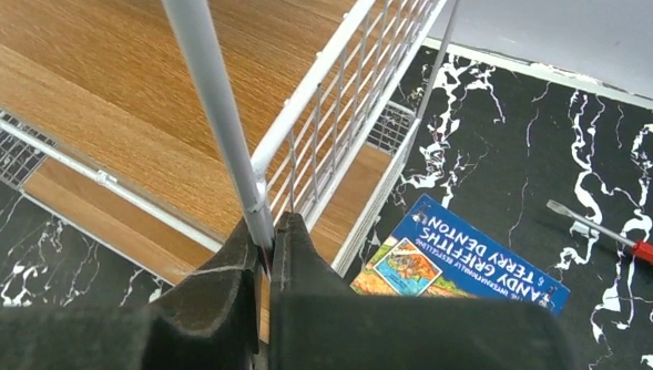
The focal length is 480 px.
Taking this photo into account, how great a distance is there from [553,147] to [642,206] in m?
0.086

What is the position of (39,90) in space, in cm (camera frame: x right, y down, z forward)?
(-10.9, -3.6, 17.3)

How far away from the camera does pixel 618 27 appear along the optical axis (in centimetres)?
44.3

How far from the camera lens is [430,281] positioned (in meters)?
0.371

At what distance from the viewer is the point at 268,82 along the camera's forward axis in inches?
6.39

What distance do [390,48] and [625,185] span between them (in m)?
0.359

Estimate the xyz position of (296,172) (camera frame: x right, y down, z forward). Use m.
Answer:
(-0.009, -0.004, 0.145)

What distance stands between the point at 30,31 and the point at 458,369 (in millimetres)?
213

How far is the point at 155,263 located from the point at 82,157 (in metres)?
0.248

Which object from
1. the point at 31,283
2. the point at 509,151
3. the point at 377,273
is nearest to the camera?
the point at 377,273

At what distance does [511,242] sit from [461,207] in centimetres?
4.9

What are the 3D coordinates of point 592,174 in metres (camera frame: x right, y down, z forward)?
(0.238, -0.010, 0.444)

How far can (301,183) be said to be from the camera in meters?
0.152

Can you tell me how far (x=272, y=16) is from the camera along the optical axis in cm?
17.5

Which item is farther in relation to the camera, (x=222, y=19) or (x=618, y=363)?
(x=618, y=363)

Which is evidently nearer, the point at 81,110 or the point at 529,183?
the point at 81,110

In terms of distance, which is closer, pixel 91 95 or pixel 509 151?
pixel 91 95

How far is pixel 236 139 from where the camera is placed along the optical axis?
87mm

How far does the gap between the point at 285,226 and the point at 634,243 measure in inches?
14.99

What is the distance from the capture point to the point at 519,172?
0.446m

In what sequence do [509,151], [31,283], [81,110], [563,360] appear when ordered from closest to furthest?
1. [563,360]
2. [81,110]
3. [31,283]
4. [509,151]

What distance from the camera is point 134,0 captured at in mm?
190

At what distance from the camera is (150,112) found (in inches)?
6.64
